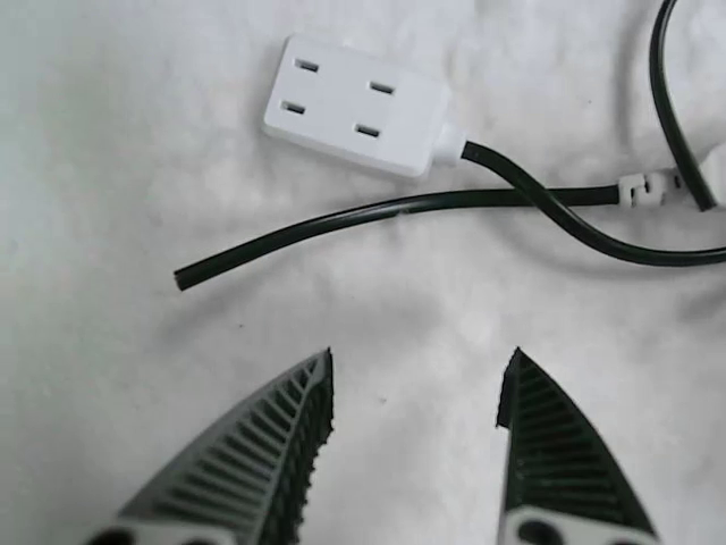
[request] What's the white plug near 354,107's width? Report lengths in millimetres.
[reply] The width across the white plug near 354,107 works out to 27 millimetres.
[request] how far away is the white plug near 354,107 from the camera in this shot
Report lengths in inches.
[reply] The estimated depth of the white plug near 354,107 from the camera is 5 inches.
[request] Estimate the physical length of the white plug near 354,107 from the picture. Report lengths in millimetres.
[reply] The length of the white plug near 354,107 is about 55 millimetres.
